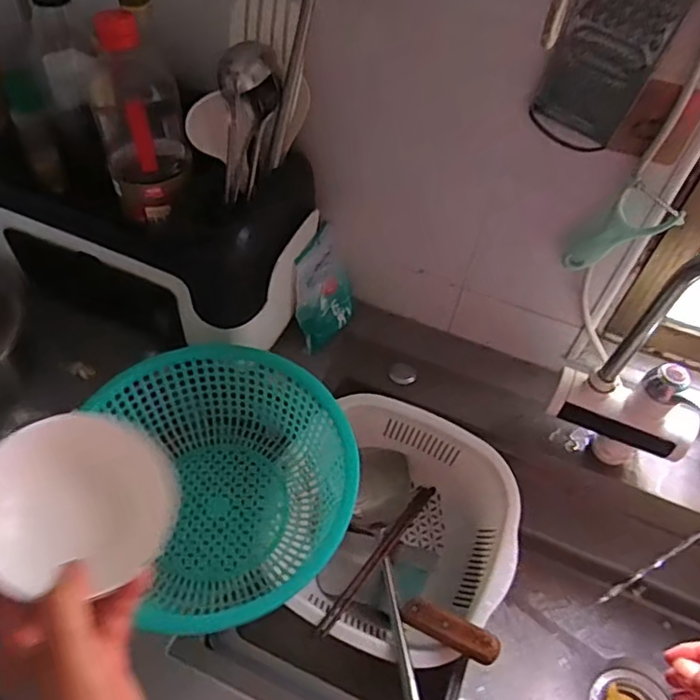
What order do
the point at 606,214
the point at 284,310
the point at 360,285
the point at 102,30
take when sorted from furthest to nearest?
1. the point at 360,285
2. the point at 284,310
3. the point at 606,214
4. the point at 102,30

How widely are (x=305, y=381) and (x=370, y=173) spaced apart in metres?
0.26

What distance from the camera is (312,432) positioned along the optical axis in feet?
2.05

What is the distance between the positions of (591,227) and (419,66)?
9.20 inches

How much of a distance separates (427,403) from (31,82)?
558mm

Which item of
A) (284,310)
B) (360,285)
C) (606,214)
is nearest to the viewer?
(606,214)

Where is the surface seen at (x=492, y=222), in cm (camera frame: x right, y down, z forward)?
(15.7, -14.0, 66.3)

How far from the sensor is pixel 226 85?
558 millimetres

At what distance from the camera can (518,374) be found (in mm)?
772

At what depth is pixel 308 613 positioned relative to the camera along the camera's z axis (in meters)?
0.59

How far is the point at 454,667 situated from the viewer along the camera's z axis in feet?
1.87

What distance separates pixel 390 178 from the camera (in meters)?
0.68

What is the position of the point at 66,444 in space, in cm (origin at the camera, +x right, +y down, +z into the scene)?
(-18.6, 6.2, 37.7)

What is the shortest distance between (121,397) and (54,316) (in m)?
0.19

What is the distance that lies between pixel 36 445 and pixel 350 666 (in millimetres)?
506

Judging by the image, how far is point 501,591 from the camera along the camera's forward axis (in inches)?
24.11

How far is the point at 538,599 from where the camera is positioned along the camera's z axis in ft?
2.54

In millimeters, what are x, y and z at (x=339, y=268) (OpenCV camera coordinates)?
(-15, -106, 774)

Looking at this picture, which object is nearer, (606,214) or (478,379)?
(606,214)

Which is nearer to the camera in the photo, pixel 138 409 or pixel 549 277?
pixel 138 409

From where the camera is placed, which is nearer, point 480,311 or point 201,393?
point 201,393

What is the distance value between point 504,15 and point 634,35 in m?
0.11

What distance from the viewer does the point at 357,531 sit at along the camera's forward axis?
2.265ft
